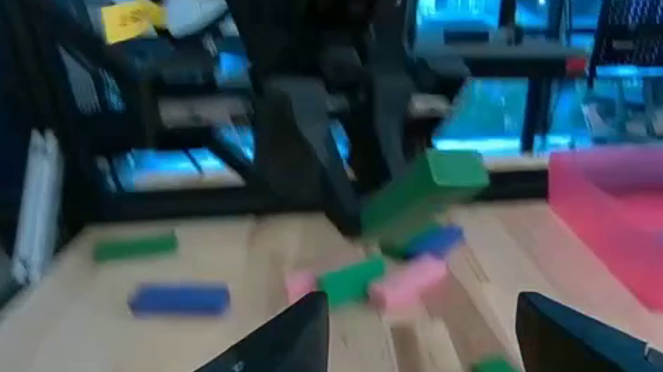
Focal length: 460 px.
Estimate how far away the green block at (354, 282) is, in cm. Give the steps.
Physical size ≈ 3.1 cm
Opposite edges: (348, 266), (360, 299)
Apparent size = √((360 - 348)² + (299 - 266)²) = 35 px
Distance from the camera = focal length × physical size / apparent size = 460 × 3.1 / 35 = 40.7 cm
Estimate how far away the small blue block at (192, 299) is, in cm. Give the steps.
Physical size ≈ 8.0 cm
Opposite edges: (129, 299), (229, 299)
Apparent size = 229 - 129 = 100 px
Distance from the camera = focal length × physical size / apparent size = 460 × 8.0 / 100 = 36.8 cm
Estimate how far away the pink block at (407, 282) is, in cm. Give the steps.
Physical size ≈ 3.0 cm
Opposite edges: (400, 269), (418, 300)
Apparent size = √((418 - 400)² + (300 - 269)²) = 36 px
Distance from the camera = focal length × physical size / apparent size = 460 × 3.0 / 36 = 38.3 cm
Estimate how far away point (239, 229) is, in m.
0.510
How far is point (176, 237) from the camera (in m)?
0.470
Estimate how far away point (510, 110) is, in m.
2.760
